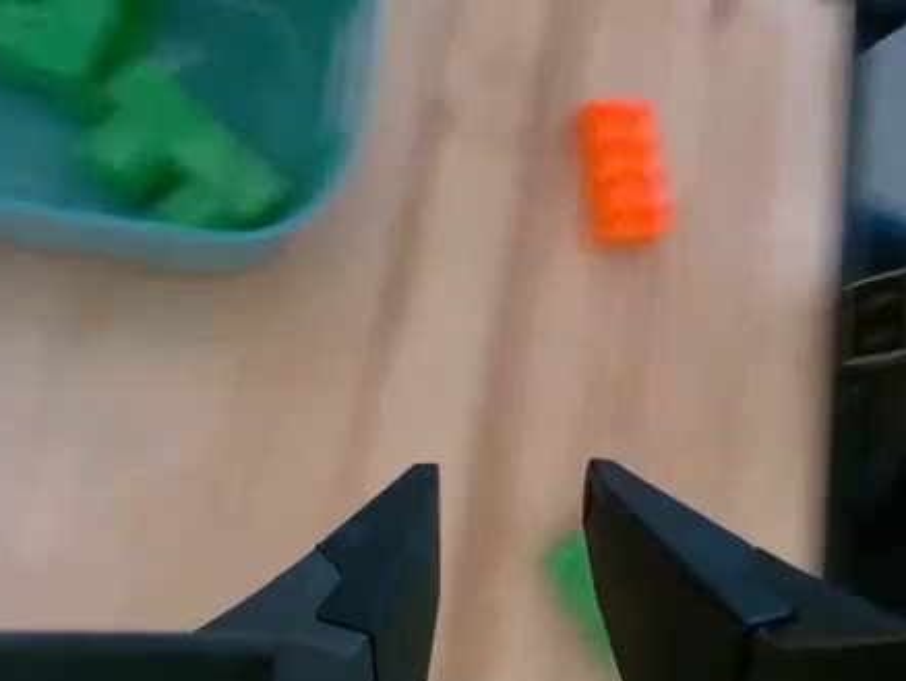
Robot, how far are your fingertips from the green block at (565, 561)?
Around 18.1 cm, I'd say.
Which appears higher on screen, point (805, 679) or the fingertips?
The fingertips are higher in the photo.
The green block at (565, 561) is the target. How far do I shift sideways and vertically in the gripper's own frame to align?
Shift 3.7 cm right and 11.0 cm down.
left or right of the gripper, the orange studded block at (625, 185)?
My answer: right.
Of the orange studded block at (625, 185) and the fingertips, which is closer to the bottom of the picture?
The fingertips are closer to the bottom edge than the orange studded block at (625, 185).
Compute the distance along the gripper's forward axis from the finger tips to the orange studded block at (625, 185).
Around 21.8 cm forward.
